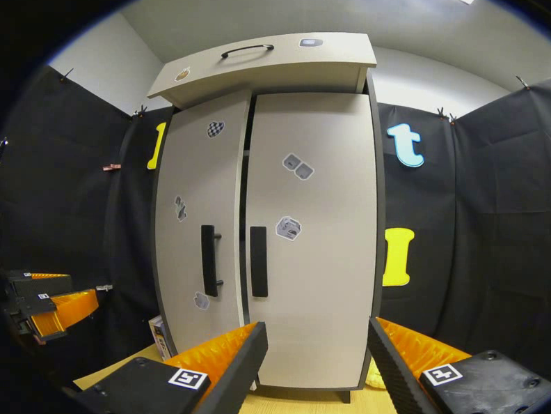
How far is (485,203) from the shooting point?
71.4 centimetres

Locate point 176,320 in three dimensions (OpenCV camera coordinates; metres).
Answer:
(-0.264, 0.311, 0.454)

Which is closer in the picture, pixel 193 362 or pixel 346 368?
pixel 193 362

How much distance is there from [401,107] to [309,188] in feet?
3.81

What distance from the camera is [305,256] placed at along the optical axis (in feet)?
1.30

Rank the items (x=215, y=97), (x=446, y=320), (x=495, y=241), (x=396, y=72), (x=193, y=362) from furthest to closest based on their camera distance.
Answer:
(x=396, y=72)
(x=446, y=320)
(x=495, y=241)
(x=215, y=97)
(x=193, y=362)

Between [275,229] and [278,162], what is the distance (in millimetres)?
146

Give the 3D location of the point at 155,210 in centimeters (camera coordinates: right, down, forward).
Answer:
(-29.5, 0.3, 49.0)

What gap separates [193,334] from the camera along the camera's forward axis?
435 millimetres

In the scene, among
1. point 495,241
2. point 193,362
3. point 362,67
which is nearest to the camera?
point 193,362

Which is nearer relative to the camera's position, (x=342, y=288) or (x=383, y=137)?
(x=342, y=288)

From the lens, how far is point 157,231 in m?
0.48

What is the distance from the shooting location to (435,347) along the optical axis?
70mm

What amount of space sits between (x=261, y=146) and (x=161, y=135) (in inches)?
37.28

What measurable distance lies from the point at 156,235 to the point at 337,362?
0.54 m

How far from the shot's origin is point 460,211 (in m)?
0.90

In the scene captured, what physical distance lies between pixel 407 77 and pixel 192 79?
60.67 inches

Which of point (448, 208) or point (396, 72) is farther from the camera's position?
point (396, 72)

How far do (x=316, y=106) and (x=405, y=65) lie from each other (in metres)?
1.54

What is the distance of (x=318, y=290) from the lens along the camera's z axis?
0.39 m

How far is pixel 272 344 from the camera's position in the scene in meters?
0.39

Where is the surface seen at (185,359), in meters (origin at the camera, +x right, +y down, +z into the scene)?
(-0.053, 0.088, 0.085)

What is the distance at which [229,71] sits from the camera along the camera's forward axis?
0.37 metres
